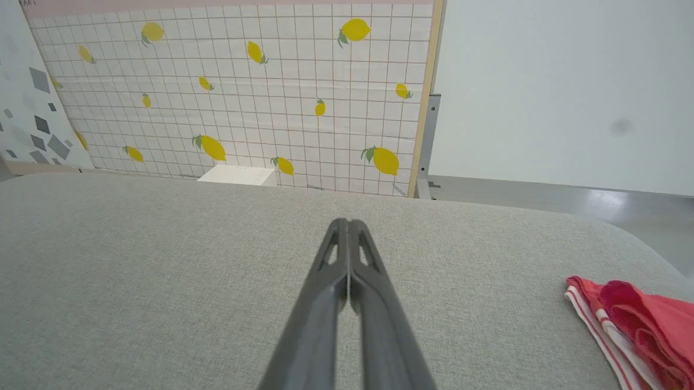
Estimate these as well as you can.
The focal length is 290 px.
Can you tell how far point (264, 215) is from the camera, in millimeters?
382
Let me know the depth of point (265, 55). I need it in millimeters.
821
Point (133, 148) or point (605, 367): which one is nearer the camera?
point (605, 367)
Point (398, 100) vs point (145, 138): is the first one farther from the camera?
No.
